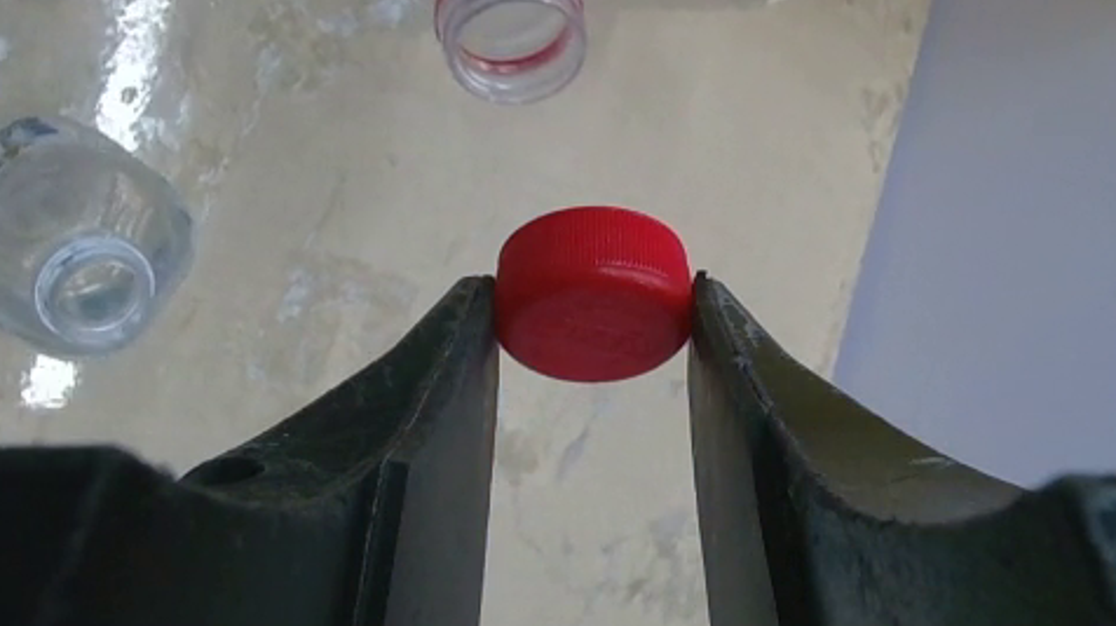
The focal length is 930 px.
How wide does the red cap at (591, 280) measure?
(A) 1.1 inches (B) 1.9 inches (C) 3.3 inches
A
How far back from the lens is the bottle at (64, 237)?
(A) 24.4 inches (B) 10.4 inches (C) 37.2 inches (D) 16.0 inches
B
